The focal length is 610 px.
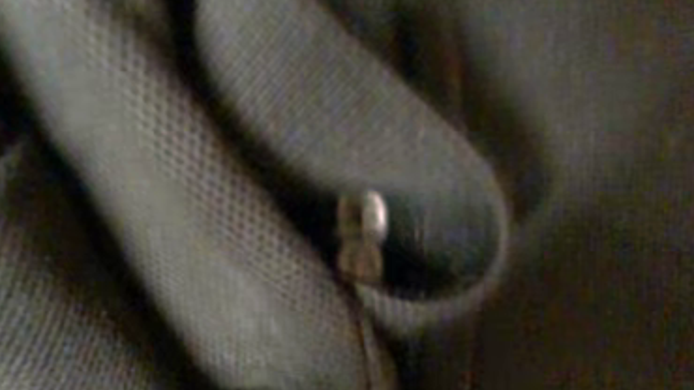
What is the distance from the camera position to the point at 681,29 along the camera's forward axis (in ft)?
0.255

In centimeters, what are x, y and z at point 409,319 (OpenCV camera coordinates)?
(0.9, 1.8, 8.8)

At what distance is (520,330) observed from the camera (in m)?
0.093

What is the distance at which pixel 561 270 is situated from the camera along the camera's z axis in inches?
3.51

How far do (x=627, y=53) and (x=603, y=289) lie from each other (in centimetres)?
3.3

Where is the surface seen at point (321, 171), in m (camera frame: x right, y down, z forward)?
(-0.004, -0.003, 0.086)

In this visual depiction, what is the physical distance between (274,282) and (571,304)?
0.142 ft

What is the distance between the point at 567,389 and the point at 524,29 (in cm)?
5.4

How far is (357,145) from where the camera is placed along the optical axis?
0.277ft

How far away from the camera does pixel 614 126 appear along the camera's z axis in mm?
82

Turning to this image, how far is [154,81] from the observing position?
0.080 m

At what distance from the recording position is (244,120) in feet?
0.276

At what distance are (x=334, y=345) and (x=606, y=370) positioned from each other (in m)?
0.041

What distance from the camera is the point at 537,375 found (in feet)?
0.309

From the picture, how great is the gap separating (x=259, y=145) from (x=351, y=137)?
1.3 cm

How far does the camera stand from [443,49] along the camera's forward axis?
8.3 centimetres

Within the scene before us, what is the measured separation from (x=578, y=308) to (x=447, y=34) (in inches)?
1.71

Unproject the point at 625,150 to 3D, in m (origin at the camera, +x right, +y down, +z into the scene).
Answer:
(0.036, -0.006, 0.083)
